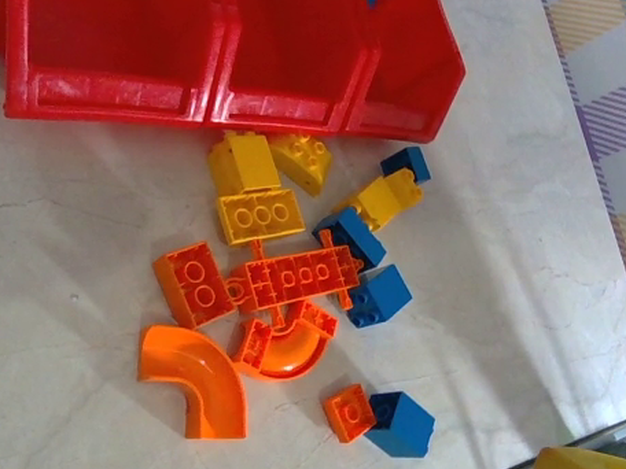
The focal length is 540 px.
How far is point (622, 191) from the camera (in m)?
0.776
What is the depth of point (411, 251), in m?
0.480
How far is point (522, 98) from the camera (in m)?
0.681
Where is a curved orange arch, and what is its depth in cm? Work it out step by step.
Location: (177, 355)
Endpoints: (150, 326), (239, 437)
Size in the image = sqrt((239 - 150)^2 + (437 - 326)^2) = 142 px
Physical size: about 8.6 cm
Depth = focal length * physical size / size in the image = 540 * 8.6 / 142 = 32.7 cm
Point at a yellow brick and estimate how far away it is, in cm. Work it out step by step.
Location: (267, 214)
Endpoints: (256, 193), (264, 237)
Size in the image = sqrt((264 - 256)^2 + (237 - 193)^2) = 45 px
Physical size: about 3.2 cm
Depth = focal length * physical size / size in the image = 540 * 3.2 / 45 = 38.4 cm
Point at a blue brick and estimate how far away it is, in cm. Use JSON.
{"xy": [401, 434], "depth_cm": 37.5}
